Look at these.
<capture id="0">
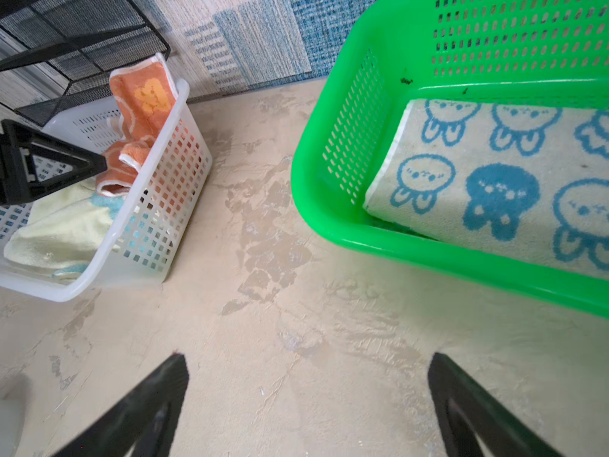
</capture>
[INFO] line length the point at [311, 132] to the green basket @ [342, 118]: 3.9 cm
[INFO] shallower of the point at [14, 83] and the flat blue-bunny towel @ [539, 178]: the flat blue-bunny towel @ [539, 178]
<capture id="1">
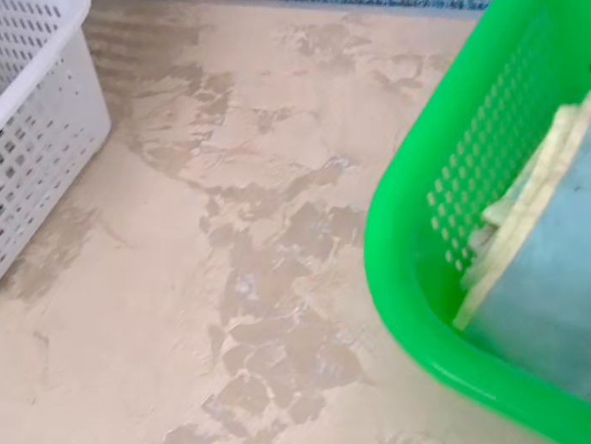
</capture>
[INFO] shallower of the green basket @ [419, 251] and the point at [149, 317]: the green basket @ [419, 251]
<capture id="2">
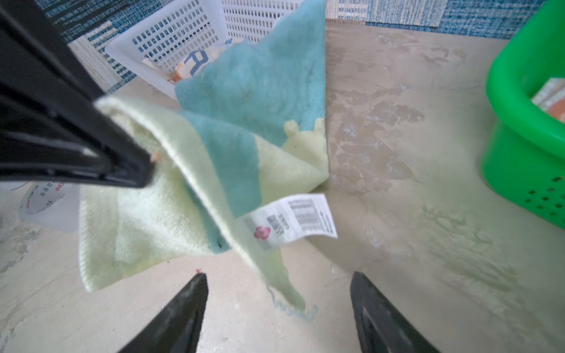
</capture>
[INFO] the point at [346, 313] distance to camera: 16.5 cm
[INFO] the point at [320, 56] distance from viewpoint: 23.4 cm
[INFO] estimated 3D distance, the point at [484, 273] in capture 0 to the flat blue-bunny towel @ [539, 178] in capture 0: 13.9 cm
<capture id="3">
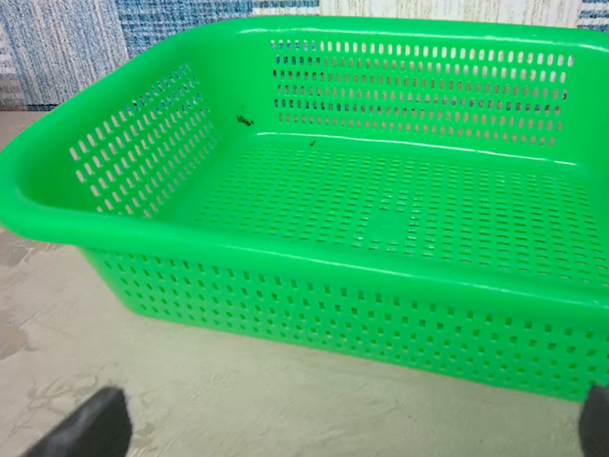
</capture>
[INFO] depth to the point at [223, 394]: 25.2 cm
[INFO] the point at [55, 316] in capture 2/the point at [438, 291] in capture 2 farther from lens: the point at [55, 316] in capture 2
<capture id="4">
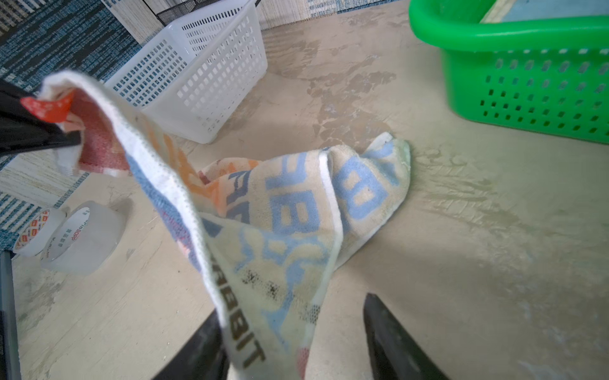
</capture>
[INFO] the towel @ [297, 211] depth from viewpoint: 17.7 cm
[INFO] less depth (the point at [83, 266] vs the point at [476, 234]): the point at [476, 234]
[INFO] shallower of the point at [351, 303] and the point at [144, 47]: the point at [351, 303]
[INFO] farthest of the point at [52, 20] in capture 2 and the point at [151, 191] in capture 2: the point at [52, 20] in capture 2
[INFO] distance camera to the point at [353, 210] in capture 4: 17.7 cm
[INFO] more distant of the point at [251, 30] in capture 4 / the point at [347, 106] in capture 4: the point at [251, 30] in capture 4
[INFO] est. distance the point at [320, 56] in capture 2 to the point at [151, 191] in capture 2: 22.6 cm
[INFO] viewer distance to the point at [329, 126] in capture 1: 40.8 cm
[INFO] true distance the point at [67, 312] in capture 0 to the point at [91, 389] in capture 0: 13.9 cm
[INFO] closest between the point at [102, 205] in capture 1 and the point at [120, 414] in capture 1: the point at [120, 414] in capture 1
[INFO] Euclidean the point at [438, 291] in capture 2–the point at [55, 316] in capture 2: 39.1 cm
